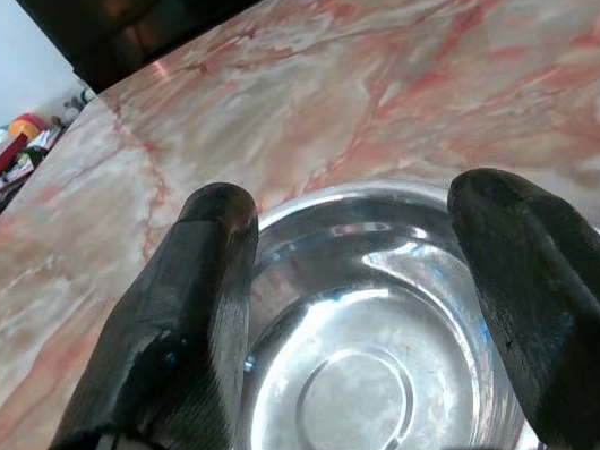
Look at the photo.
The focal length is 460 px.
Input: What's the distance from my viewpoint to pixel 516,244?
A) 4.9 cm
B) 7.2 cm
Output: B)
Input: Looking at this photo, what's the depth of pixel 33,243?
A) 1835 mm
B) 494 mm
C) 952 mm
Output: B)
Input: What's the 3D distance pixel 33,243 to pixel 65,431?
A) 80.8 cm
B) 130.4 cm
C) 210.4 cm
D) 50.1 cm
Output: D)
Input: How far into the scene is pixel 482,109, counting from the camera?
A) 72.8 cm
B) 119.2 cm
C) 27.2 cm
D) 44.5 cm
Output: C)
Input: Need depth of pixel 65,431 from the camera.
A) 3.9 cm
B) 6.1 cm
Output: B)
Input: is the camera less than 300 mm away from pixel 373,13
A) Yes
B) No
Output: B)
